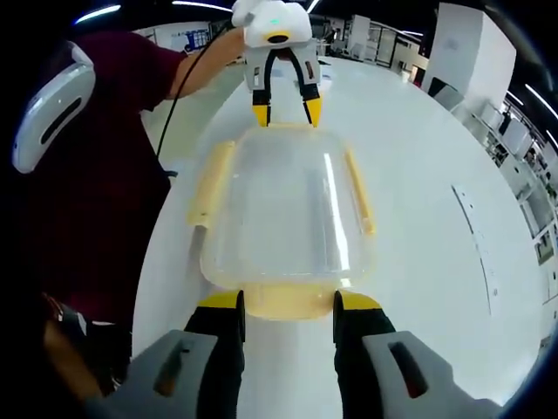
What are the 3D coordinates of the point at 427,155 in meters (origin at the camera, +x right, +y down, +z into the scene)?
(0.347, -0.146, 0.357)

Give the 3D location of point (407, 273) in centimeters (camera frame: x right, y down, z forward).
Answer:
(15.6, 8.1, 20.1)

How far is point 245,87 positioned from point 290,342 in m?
0.746

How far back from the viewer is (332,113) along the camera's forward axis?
1.421 ft

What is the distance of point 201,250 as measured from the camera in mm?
216

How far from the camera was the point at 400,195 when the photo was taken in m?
0.276

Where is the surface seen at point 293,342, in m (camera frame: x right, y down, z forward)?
(0.003, 0.136, 0.160)

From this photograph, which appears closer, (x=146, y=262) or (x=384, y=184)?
(x=146, y=262)

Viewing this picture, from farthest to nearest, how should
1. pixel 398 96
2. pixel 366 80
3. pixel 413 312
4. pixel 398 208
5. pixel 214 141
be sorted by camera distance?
pixel 366 80 → pixel 398 96 → pixel 214 141 → pixel 398 208 → pixel 413 312

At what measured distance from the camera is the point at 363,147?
0.347 meters

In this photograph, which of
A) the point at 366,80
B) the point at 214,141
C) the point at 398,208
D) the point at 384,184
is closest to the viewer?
the point at 398,208

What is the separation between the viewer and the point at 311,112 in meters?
0.226

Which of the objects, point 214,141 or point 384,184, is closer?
point 384,184

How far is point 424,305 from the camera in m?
0.174

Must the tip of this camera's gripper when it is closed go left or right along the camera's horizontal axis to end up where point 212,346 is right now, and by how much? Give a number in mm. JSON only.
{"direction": "left", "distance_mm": 41}

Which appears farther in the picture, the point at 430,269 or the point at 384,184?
the point at 384,184

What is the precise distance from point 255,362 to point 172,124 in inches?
110.09

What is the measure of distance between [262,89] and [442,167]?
0.444m

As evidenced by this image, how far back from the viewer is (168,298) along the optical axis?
17.5 centimetres

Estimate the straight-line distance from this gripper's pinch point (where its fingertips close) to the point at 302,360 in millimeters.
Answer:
101

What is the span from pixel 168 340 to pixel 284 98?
0.594m

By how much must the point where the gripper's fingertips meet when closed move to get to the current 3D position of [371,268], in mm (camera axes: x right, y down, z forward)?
(90, 14, 81)

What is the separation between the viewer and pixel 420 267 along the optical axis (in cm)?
20.5

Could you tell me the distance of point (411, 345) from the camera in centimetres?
4.6

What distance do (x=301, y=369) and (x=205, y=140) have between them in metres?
0.432

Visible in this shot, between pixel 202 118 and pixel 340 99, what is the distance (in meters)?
2.147

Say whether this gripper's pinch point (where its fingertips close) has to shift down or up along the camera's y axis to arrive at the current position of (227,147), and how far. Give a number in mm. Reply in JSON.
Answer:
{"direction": "up", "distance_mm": 131}
